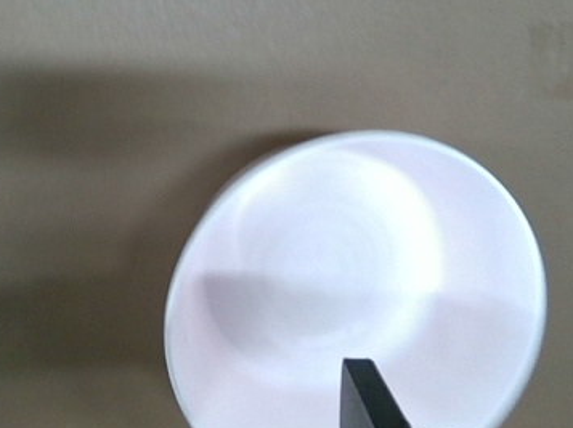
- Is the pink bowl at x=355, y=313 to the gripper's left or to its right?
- right
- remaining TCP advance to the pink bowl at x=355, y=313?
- 4.3 cm
